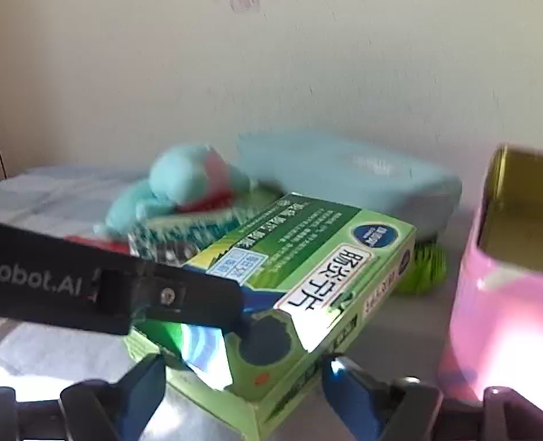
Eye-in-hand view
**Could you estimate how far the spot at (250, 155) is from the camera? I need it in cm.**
36.5 cm

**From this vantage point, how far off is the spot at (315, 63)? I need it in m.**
0.434 m

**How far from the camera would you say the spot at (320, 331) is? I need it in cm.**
13.3 cm

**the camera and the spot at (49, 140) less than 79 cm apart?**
yes

